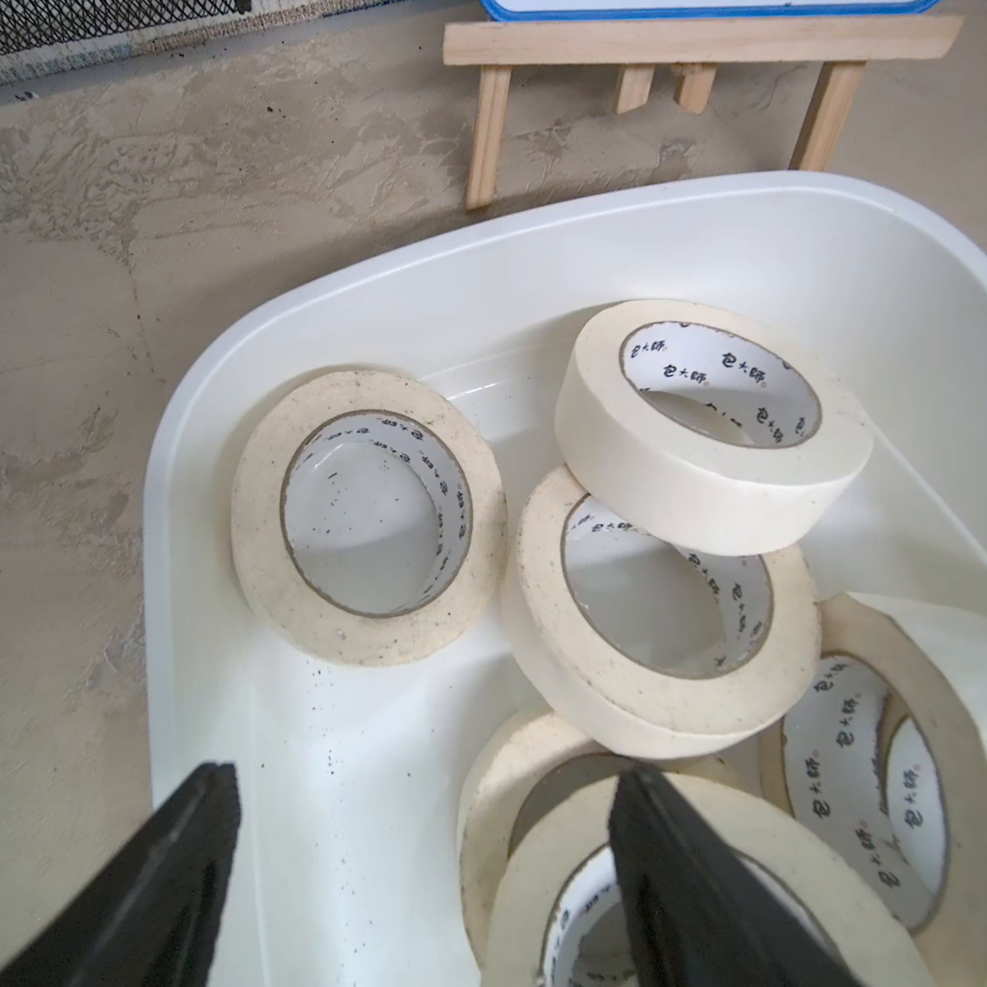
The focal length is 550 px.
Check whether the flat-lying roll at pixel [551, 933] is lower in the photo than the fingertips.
yes
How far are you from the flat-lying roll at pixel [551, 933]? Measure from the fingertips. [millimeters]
112
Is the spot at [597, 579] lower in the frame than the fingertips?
no
